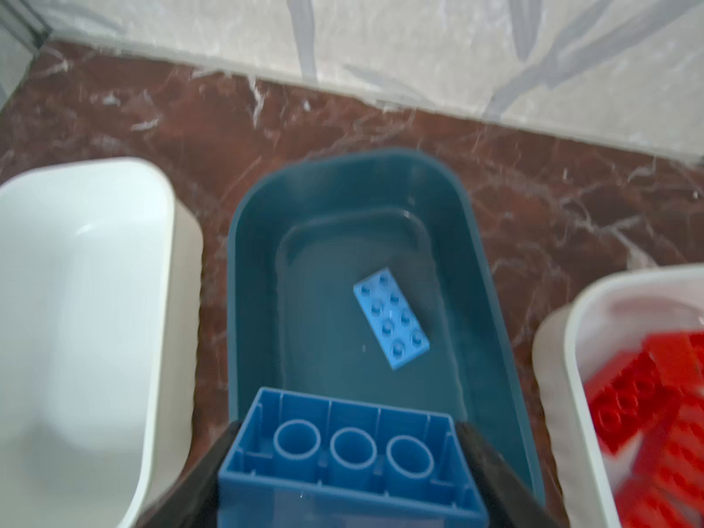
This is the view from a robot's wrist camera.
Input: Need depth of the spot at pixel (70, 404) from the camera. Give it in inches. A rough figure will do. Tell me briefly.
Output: Depth: 9 inches.
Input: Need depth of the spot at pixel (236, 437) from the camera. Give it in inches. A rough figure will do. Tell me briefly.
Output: Depth: 3 inches.
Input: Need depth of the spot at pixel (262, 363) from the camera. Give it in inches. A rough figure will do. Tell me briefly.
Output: Depth: 8 inches.
